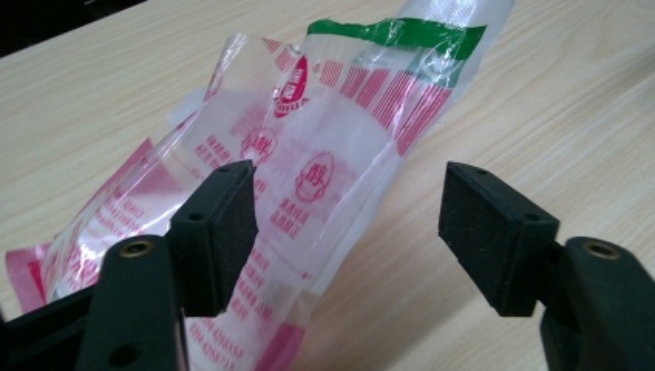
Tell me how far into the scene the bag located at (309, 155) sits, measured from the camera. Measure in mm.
128 mm
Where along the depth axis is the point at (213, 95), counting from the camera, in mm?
138 mm
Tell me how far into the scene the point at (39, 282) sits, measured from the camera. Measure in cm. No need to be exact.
17 cm
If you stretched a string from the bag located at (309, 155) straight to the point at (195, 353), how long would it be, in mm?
78 mm
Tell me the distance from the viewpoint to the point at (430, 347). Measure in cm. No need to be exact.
14 cm
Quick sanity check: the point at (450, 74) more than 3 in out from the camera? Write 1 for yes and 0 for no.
1
